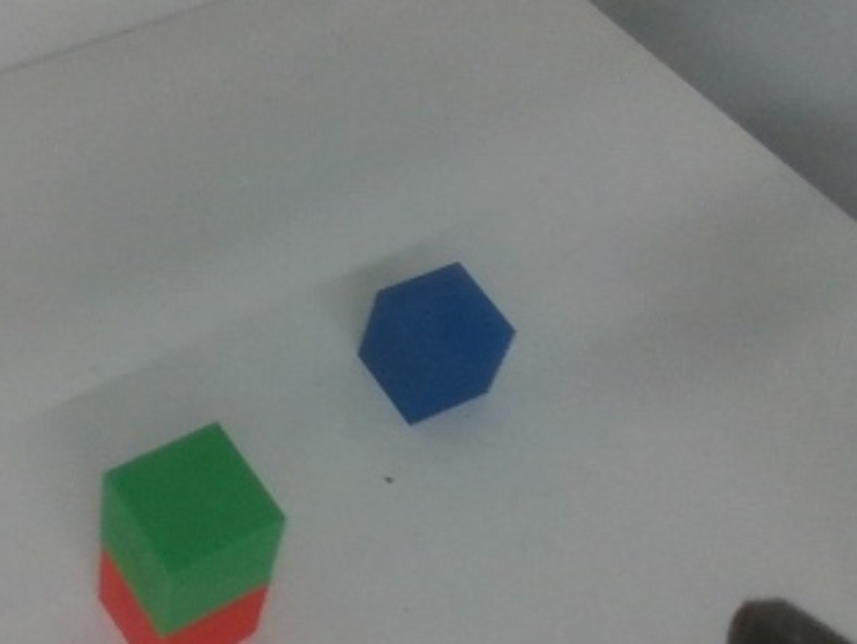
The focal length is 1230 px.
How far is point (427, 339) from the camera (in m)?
0.579
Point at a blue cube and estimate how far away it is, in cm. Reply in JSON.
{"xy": [440, 334], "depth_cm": 58.1}
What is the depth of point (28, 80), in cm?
71.9
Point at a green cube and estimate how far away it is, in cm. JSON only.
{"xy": [189, 511], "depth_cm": 45.0}
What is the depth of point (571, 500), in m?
0.593
